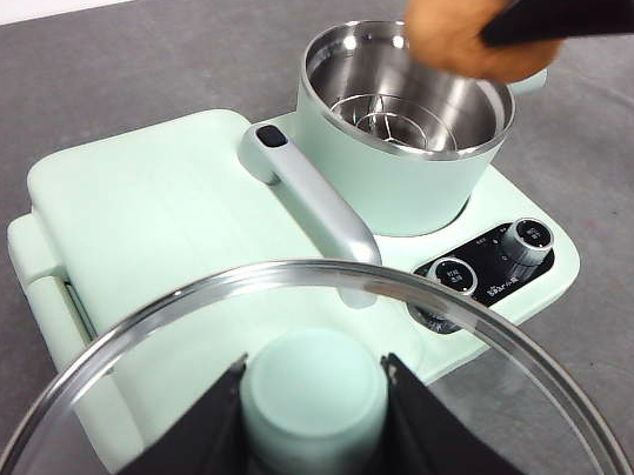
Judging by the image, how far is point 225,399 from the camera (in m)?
0.10

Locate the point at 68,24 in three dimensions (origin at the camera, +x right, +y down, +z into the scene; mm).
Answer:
(-280, -241, 611)

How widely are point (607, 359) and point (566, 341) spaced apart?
34mm

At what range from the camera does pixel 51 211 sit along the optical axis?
337 millimetres

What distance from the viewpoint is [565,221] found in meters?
0.53

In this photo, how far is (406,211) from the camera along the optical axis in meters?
0.38

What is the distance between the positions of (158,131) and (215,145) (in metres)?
0.04

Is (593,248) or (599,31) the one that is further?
(593,248)

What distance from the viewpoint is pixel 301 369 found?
4.21 inches

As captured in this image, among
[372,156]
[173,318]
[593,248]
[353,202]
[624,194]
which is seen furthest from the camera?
[624,194]

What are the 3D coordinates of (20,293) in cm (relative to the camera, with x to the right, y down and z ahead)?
(-21.7, 4.1, 39.1)

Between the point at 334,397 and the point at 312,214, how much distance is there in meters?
0.23

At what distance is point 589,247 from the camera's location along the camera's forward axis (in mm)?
509

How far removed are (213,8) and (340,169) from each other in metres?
0.41

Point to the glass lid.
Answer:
[107, 401]

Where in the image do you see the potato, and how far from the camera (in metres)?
(461,25), 0.260 metres

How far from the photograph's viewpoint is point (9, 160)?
47.0 cm

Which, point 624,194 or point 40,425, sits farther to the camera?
point 624,194

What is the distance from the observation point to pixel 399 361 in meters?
0.11
